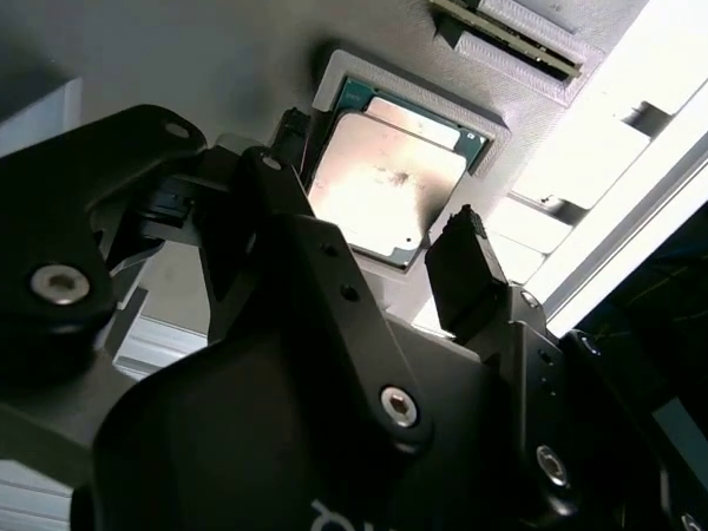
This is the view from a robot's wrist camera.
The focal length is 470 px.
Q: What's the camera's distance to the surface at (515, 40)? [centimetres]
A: About 10.8 centimetres.
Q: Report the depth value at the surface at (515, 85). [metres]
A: About 0.142 metres.
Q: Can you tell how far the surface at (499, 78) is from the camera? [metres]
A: About 0.141 metres.
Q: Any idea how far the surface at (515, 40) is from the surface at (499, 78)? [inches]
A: About 1.3 inches.
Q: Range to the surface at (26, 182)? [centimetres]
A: About 7.3 centimetres.
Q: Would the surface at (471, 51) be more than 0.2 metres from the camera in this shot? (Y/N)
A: N.
